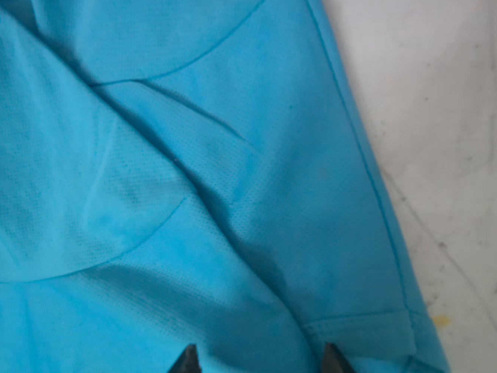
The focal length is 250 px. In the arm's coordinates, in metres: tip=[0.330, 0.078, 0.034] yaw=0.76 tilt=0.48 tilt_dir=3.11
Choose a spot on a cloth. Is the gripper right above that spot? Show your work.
Cloth: at (141, 210)
Where the gripper would land: (265, 342)
Offset right in the picture ≈ -0.058 m
Offset up in the picture ≈ 0.049 m
Picture right, in the arm's axes = (cos(yaw), sin(yaw)) = (cos(0.76), sin(0.76)) = (0.725, 0.689)
Picture up, in the arm's axes = (-sin(yaw), cos(yaw)) = (-0.689, 0.725)
Move = offset right × picture right + offset up × picture up = -0.058 × (0.725, 0.689) + 0.049 × (-0.689, 0.725) = (-0.076, -0.004) m
Target = tip + move = (0.330, 0.078) + (-0.076, -0.004) = (0.254, 0.074) m
Distance to move = √((-0.076)² + (-0.004)²) = 0.076 m
Lined up (within 0.02 m)? 0.076 ≥ 0.02, so no
